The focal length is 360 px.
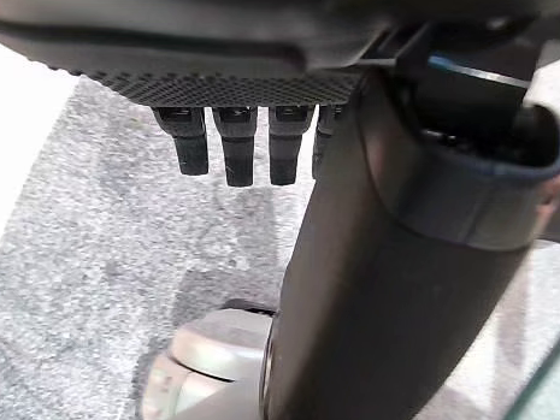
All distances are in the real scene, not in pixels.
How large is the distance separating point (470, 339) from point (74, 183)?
0.58 metres

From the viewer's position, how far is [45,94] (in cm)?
55.0

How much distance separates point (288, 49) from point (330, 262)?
0.118ft

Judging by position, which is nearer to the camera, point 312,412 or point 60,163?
point 312,412

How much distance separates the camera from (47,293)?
50.7 cm

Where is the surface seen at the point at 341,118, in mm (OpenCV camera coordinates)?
(11, -17, 68)

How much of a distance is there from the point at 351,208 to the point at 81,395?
57.4 cm

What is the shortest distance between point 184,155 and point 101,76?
94 millimetres

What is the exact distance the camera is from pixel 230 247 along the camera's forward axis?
52.4 cm

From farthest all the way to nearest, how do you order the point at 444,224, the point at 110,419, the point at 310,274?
the point at 110,419, the point at 310,274, the point at 444,224

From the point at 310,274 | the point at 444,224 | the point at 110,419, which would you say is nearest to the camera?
the point at 444,224

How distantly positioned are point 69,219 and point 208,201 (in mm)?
208

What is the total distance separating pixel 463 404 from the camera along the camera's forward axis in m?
0.53

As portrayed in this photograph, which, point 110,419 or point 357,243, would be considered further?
point 110,419

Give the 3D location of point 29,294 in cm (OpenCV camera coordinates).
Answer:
(-36.0, 12.1, 50.6)

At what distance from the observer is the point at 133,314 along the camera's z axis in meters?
0.51

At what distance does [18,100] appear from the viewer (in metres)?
0.55

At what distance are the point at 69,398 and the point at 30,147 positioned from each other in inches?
14.58

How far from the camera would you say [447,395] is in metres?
0.53

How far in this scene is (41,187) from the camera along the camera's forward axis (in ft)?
1.73

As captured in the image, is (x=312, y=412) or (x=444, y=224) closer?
(x=444, y=224)

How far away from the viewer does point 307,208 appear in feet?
0.26

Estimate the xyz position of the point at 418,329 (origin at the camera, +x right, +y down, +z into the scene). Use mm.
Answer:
(24, 20, 64)
